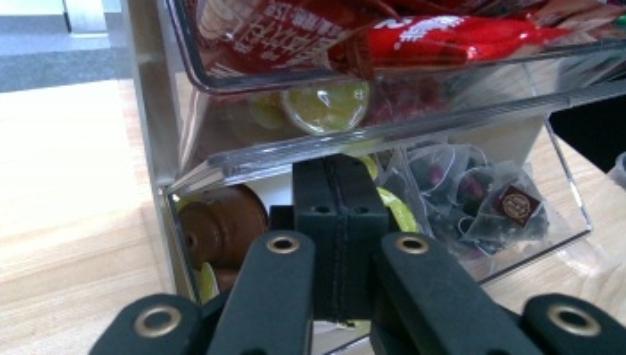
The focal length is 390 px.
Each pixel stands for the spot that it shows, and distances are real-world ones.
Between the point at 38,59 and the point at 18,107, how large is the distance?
50.59 inches

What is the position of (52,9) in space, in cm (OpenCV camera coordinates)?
(-99.7, -64.1, 145.8)

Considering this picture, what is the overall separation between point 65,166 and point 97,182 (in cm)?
3.1

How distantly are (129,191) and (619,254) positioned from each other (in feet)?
1.442

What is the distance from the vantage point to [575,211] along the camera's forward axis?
26.7 centimetres

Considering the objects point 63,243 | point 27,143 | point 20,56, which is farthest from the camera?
point 20,56

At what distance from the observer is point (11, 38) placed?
4.534ft

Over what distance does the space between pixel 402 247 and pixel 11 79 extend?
62.70 inches

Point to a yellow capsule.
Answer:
(325, 104)

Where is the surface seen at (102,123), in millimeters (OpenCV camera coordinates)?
(-187, -48, 338)

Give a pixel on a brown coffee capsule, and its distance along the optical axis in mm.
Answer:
[223,225], 190 mm

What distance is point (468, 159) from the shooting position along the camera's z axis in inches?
11.29

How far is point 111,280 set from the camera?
247mm

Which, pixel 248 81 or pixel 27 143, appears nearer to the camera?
pixel 248 81

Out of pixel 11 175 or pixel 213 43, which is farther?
pixel 11 175

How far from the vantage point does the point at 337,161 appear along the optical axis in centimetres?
12.6

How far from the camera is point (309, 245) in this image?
0.077 meters

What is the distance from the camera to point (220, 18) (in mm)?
62

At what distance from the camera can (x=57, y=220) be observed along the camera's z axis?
0.877 feet
